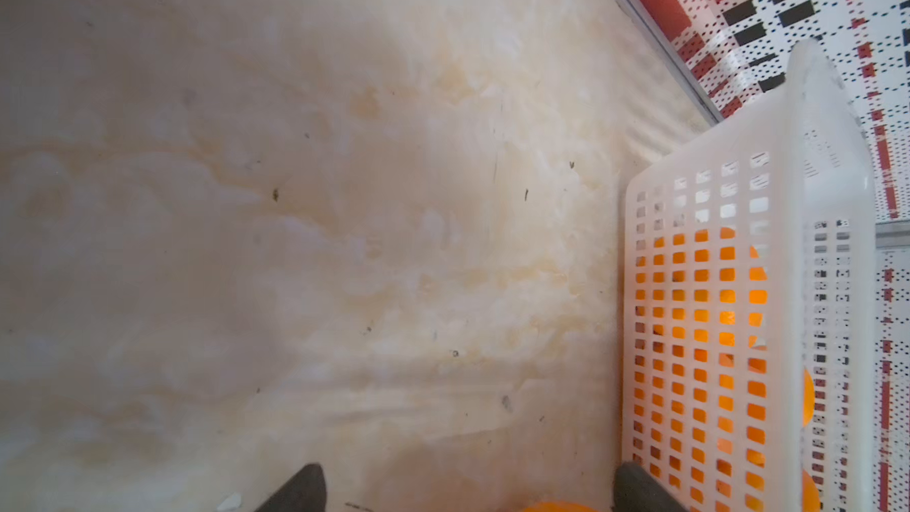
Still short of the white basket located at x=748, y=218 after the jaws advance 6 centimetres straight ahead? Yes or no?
Yes
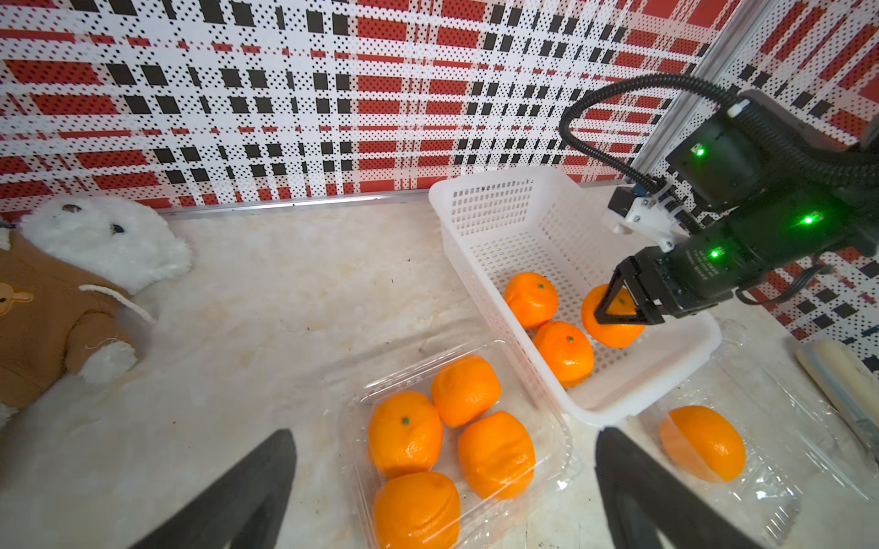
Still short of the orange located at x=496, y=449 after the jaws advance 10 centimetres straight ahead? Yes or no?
Yes
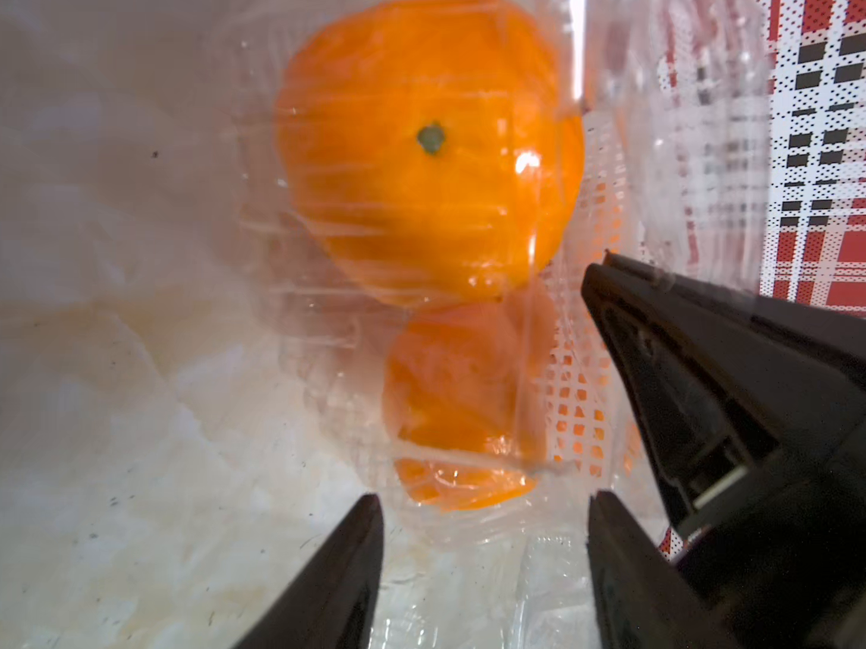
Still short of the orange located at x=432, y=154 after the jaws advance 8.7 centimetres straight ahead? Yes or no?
No
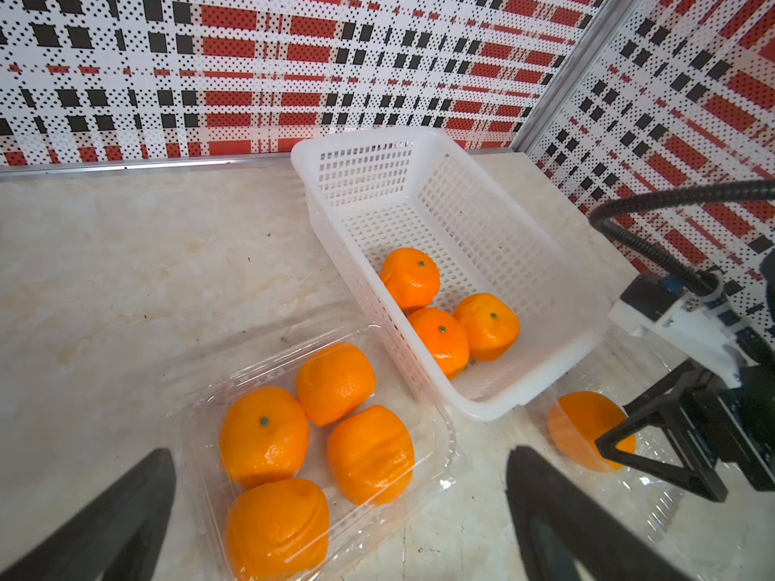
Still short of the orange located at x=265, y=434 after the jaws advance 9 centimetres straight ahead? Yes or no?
Yes
